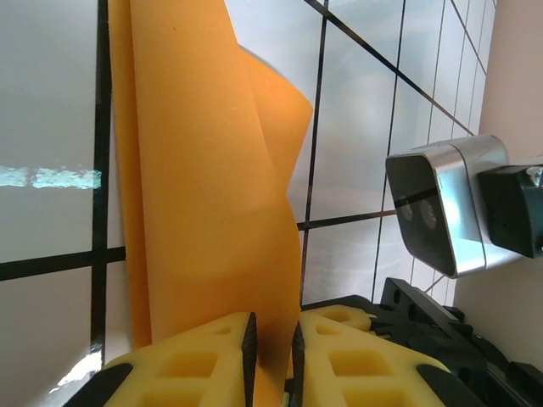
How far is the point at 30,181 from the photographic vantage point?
0.073m

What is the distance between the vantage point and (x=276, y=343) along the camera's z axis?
90 millimetres

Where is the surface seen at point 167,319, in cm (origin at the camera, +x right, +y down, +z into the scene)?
(-2.9, 3.3, 9.6)

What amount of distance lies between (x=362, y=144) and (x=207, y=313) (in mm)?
148

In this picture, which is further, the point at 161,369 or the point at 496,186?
the point at 496,186

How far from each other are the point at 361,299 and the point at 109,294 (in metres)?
0.097

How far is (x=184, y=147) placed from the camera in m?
0.088

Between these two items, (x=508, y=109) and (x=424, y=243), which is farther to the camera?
(x=508, y=109)

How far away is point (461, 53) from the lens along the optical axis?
0.379 meters

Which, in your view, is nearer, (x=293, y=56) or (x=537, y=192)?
(x=537, y=192)

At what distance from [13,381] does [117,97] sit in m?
0.071

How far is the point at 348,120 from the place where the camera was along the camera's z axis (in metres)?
0.185

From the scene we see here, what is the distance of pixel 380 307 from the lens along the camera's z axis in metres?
0.139

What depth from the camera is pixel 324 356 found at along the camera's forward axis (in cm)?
6.7

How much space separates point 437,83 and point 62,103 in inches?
12.96

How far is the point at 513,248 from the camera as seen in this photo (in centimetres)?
9.2

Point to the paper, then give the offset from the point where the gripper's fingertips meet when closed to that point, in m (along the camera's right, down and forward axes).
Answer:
(204, 170), offset (-0.019, -0.044, -0.005)

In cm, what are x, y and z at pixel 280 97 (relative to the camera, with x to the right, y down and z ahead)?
(0.4, -4.4, 13.5)
